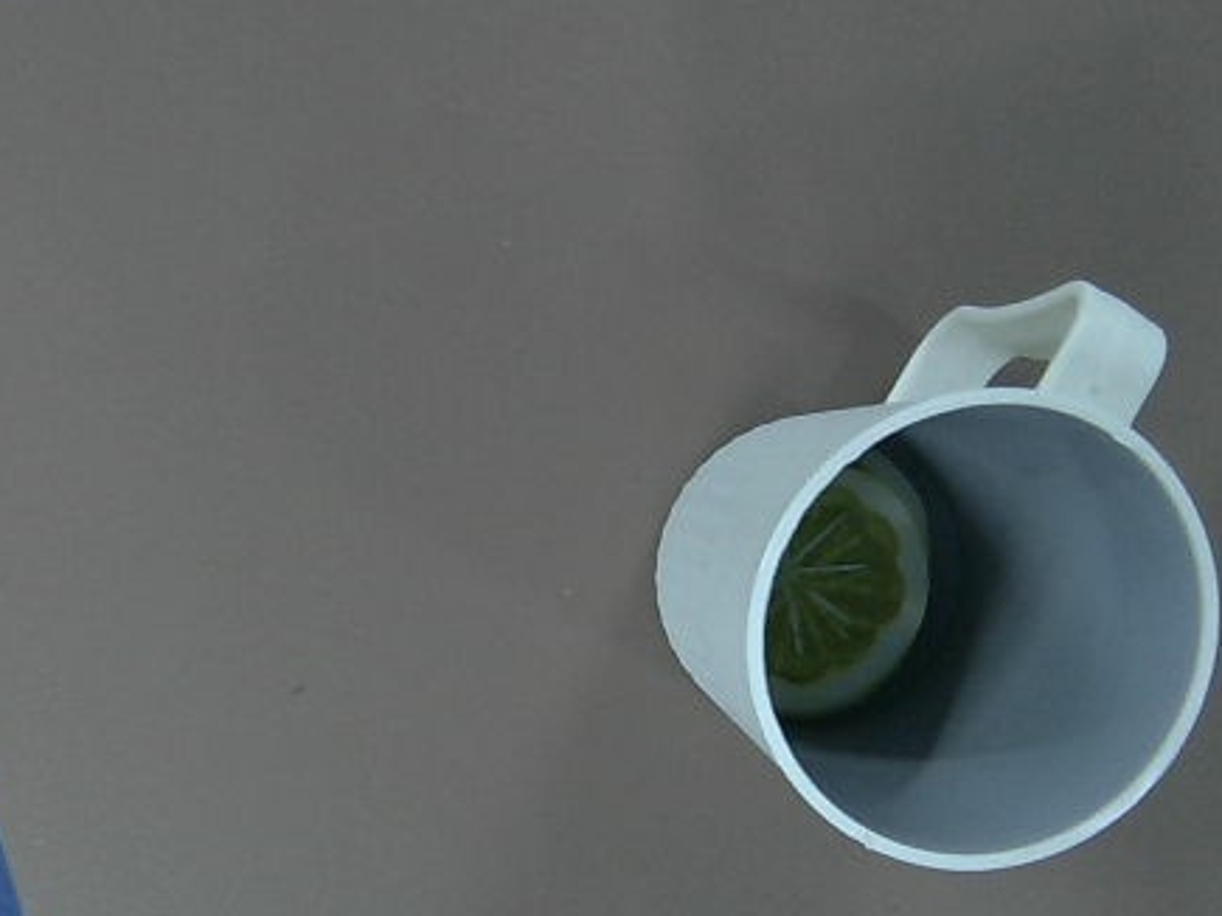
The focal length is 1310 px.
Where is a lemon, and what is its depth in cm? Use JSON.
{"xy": [849, 585], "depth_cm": 30.3}
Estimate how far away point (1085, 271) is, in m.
0.316
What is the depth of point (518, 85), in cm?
30.5
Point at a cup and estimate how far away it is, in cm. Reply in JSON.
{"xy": [1049, 684], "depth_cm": 26.6}
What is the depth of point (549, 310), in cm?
31.0
